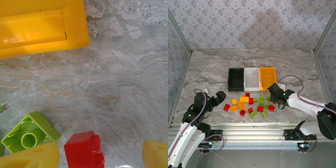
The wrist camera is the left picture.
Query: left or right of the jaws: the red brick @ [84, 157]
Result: left
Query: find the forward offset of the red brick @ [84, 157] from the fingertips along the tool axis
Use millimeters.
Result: 11 mm
